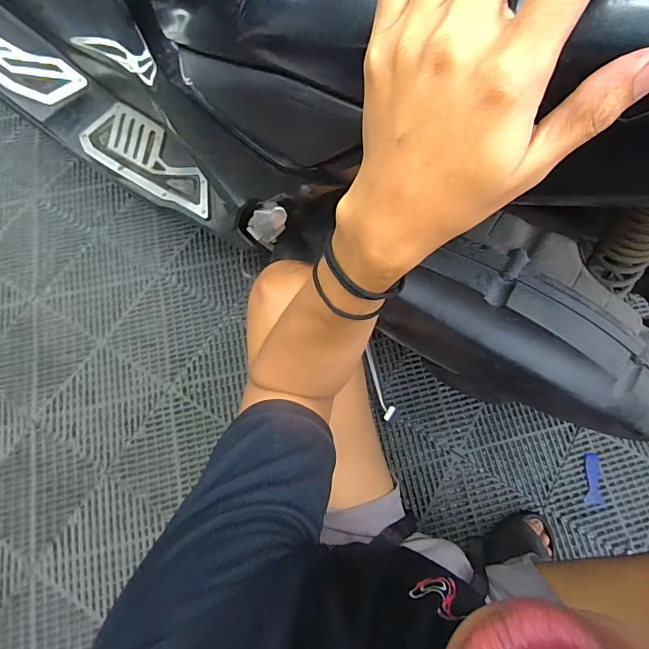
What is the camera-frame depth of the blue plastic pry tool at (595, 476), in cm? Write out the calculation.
Opposite edges: (593, 452), (594, 507)
True size parallel to the image plane ≈ 11.1 cm
Size in pixels = sqrt((594 - 593)^2 + (507 - 452)^2) = 55 px
Focal length ≈ 410 px
Distance = focal length * true size / size in pixels = 410 * 11.1 / 55 = 82.7 cm
